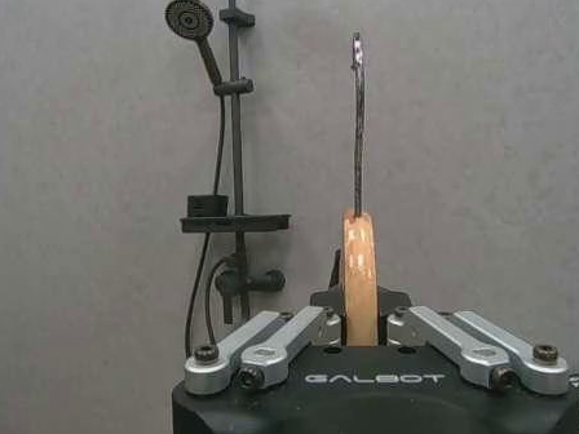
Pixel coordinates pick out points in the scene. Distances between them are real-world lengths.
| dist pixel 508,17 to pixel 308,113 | 0.53 meters |
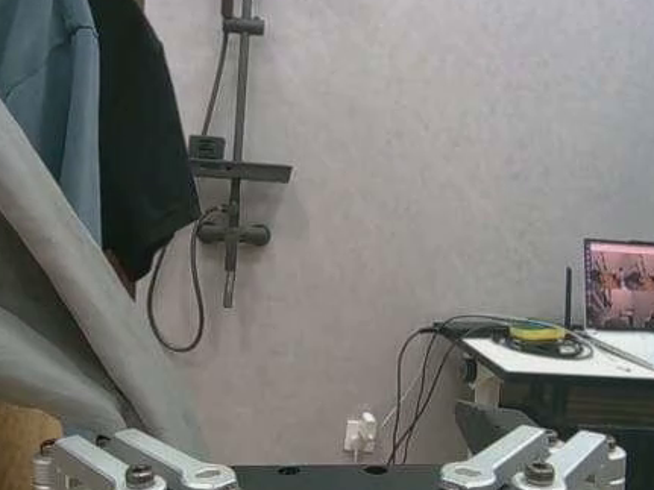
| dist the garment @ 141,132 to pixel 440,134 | 1.25 meters |
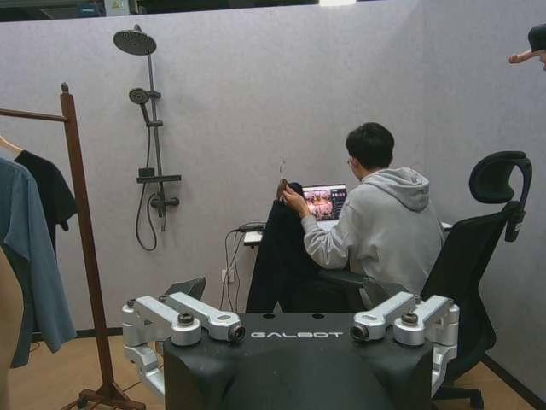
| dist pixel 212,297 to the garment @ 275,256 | 1.15 meters |
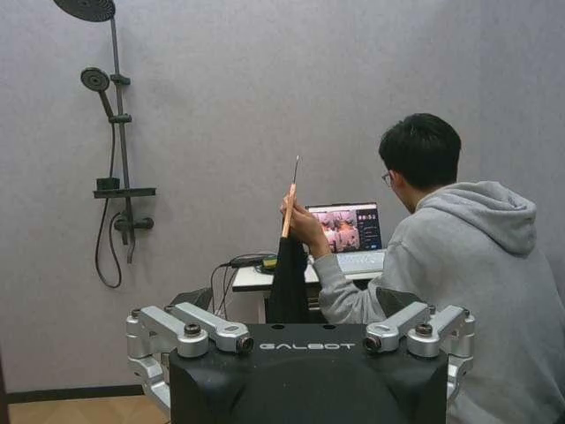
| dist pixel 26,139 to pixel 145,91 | 0.65 meters |
